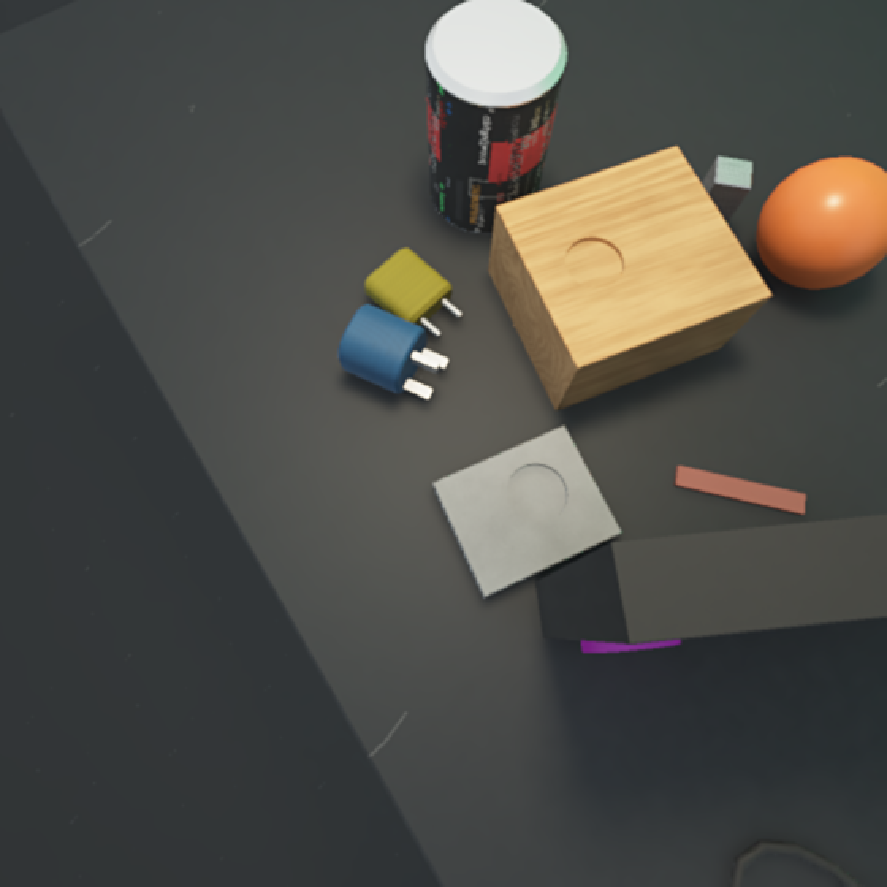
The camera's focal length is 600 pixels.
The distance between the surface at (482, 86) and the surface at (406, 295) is 12.0 centimetres.
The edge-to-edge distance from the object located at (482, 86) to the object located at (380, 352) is 8.8 centimetres.
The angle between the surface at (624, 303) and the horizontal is 0°.
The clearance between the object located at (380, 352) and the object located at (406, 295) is 0.4 centimetres.
